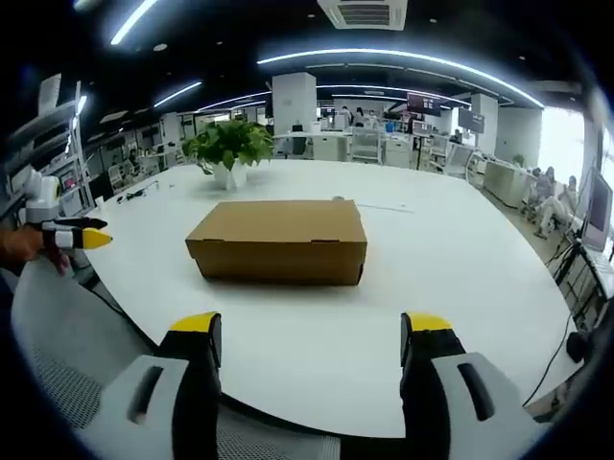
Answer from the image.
the surface at [160, 108] further from lens than the surface at [275, 231]
Yes.

the surface at [472, 165] further from lens than the surface at [298, 379]
Yes.

I want to know how far the surface at [279, 227] is from the camera. Answer in m. Just the number.
0.320

distance from camera to the surface at [159, 313], in m? Just the number.
0.258

From the camera's point of view, is the surface at [296, 238] more than 0.2 metres away?
Yes.

how far is it the surface at [298, 379] to the surface at [159, 313]
Answer in m. Just the number.
0.259

